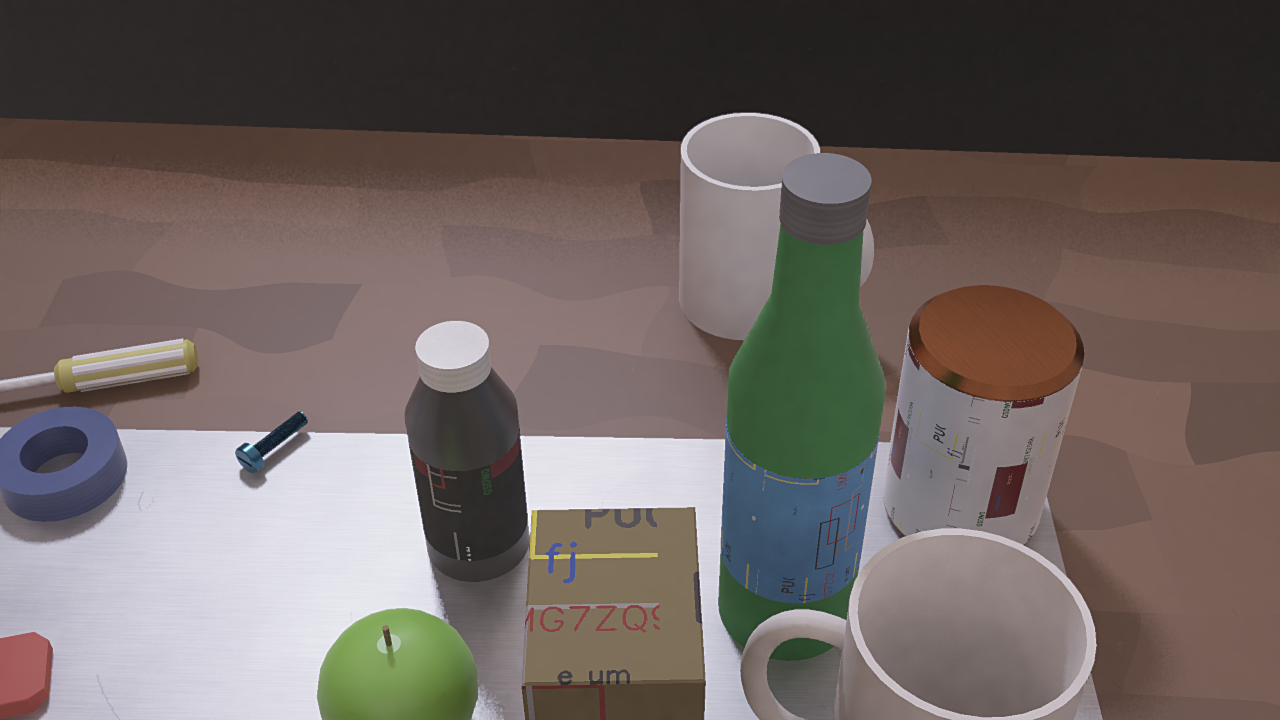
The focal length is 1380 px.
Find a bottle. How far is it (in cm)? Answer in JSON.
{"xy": [466, 456], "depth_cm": 57.8}
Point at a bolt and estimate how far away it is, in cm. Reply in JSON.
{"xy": [268, 443], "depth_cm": 68.6}
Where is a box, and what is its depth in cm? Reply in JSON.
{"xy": [613, 616], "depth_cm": 46.2}
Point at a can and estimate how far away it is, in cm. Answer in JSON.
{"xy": [980, 412], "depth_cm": 57.3}
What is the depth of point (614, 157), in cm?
89.1
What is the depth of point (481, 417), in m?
0.57
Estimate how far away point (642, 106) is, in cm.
109.8
